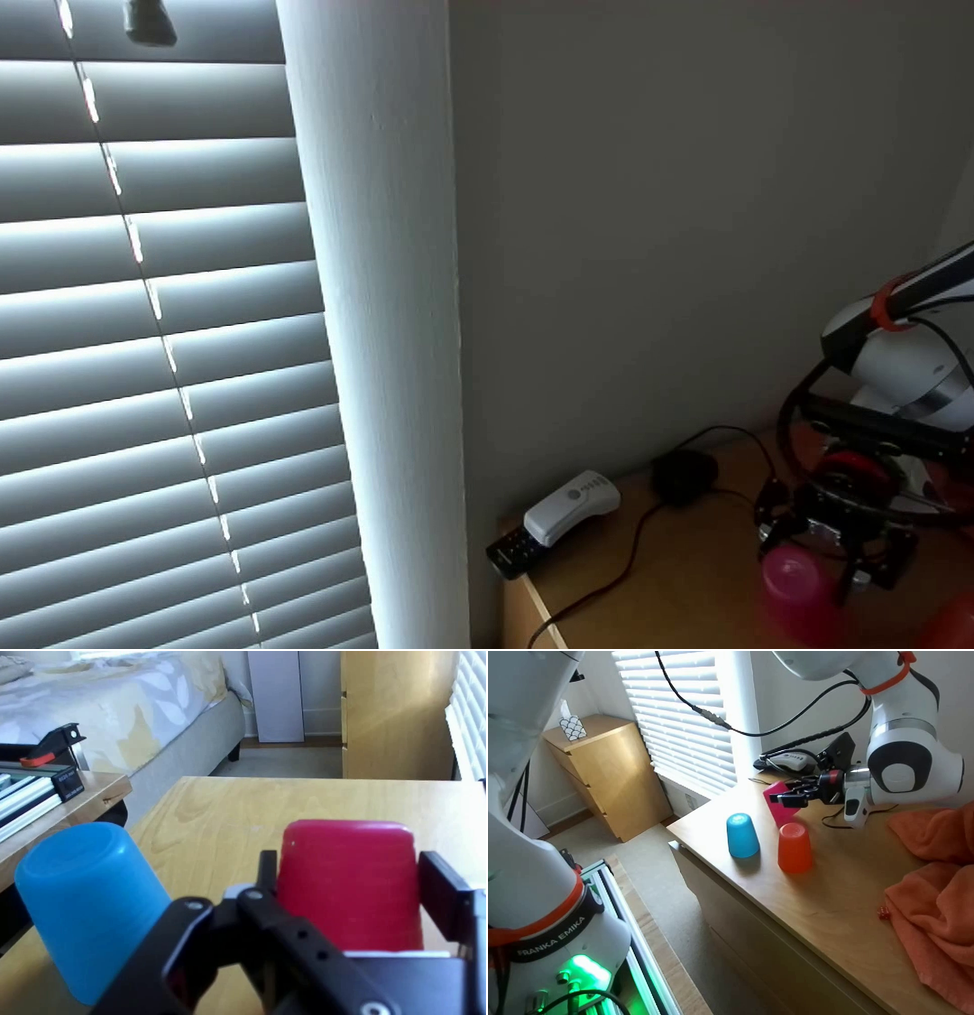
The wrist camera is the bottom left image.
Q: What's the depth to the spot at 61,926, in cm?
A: 18.9 cm from the camera.
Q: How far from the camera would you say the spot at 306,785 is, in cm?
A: 38.6 cm from the camera.
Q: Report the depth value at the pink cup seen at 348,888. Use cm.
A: The depth is 14.0 cm.
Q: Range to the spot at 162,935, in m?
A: 0.103 m or so.
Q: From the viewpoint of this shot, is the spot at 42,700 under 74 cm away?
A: No.
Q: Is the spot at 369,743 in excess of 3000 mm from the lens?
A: No.
